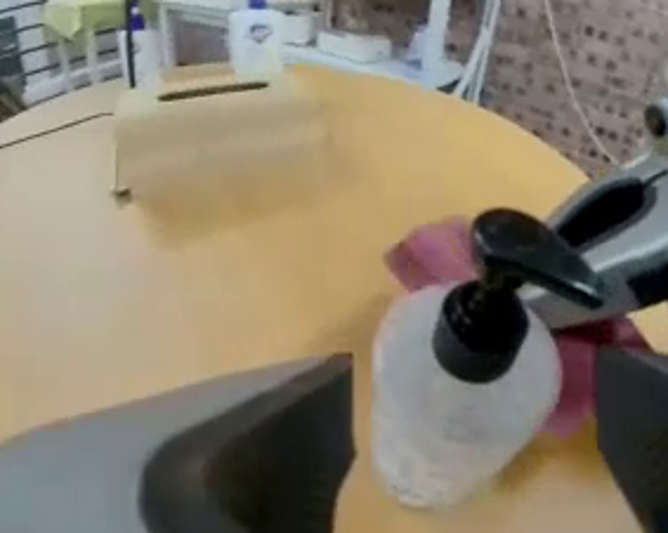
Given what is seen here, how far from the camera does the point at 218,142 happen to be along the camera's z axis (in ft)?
1.32

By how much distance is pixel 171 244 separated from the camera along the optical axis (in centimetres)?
34.8

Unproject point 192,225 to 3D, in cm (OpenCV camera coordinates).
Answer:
(-14.2, -3.7, 36.7)

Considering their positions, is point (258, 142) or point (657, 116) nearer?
point (657, 116)

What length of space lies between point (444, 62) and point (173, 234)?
1.41m

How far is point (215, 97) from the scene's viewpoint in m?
0.39

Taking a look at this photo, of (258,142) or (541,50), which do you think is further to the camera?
(541,50)

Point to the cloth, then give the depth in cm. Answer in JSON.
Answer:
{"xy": [444, 255], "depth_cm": 15.9}

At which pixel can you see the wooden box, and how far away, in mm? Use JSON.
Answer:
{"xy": [220, 135], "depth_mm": 399}

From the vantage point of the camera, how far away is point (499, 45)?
1225 millimetres

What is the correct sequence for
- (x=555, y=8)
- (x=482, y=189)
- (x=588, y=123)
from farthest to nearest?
(x=588, y=123), (x=555, y=8), (x=482, y=189)

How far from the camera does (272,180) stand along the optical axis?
1.388 feet

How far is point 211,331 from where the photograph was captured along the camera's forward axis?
282mm

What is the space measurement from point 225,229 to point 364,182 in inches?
6.50

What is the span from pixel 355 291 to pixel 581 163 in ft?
5.04

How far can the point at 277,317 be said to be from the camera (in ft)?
0.95

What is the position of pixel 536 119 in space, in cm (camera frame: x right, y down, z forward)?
(88.7, -65.1, 130.9)

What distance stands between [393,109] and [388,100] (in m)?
0.05

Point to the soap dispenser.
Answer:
[459, 397]

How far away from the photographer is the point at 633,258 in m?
0.10
